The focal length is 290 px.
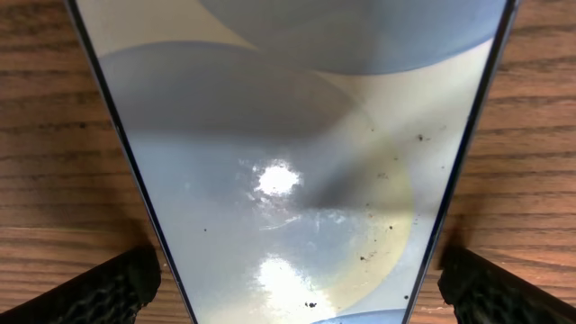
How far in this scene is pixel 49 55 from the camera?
0.06m

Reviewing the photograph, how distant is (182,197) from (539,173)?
0.10 metres

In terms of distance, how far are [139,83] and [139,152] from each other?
1.9cm

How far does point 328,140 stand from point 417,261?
55mm

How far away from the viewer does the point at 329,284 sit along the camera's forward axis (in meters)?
0.10

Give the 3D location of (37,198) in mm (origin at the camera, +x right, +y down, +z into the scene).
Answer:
(-72, 10, 83)

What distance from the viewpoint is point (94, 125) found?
70 mm

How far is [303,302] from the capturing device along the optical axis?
0.348 ft

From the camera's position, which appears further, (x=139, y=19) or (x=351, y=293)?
(x=351, y=293)

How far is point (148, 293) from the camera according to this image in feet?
0.29

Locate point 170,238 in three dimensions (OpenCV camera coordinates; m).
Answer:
(-0.037, 0.024, 0.091)

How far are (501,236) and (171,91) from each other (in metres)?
0.10

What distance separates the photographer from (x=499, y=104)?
0.219ft

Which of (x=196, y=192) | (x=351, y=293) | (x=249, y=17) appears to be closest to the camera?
(x=249, y=17)

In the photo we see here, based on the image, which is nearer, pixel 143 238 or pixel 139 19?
pixel 139 19

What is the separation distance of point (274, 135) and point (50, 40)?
0.05 metres

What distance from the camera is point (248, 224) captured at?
0.09 m

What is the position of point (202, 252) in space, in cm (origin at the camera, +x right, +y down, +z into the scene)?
(-2.8, 2.9, 9.4)

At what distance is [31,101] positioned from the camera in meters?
0.07

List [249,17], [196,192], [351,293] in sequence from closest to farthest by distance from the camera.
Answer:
[249,17]
[196,192]
[351,293]

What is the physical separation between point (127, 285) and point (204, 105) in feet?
0.18

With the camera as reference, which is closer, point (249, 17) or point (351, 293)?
point (249, 17)

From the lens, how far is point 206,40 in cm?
5.9
